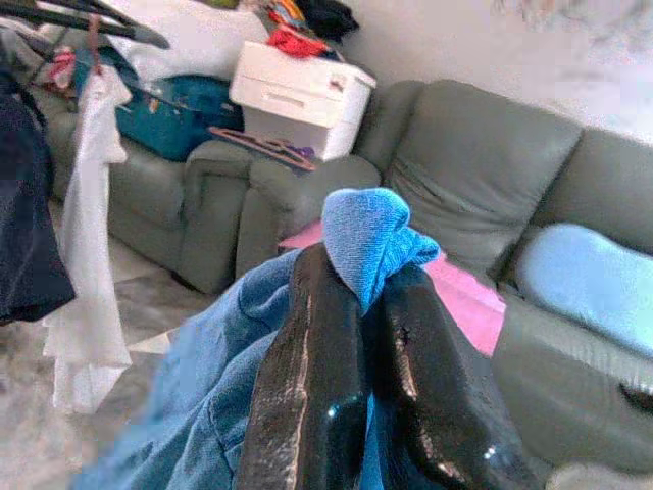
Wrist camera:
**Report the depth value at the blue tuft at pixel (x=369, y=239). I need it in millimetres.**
75 millimetres

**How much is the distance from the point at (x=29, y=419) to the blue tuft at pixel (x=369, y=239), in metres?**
1.13 metres

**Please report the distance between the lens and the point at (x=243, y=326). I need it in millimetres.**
123 millimetres

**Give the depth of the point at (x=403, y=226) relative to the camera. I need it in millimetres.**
80 millimetres

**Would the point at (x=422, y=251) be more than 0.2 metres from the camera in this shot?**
no

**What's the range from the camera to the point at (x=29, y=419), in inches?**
35 inches

